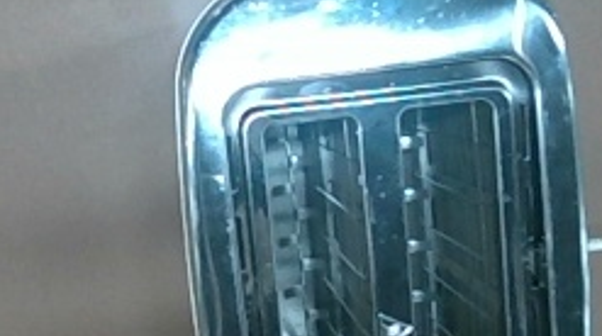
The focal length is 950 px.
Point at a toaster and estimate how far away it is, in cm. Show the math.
Position in the image: (386, 266)
Endpoints: (190, 284), (585, 246)
Apparent size = √((585 - 190)² + (284 - 246)²) = 397 px
Real size ≈ 15.6 cm
Depth = focal length × real size / apparent size = 950 × 15.6 / 397 = 37.3 cm
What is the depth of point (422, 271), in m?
0.384
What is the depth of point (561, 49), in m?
0.355
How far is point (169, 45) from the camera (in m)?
0.537
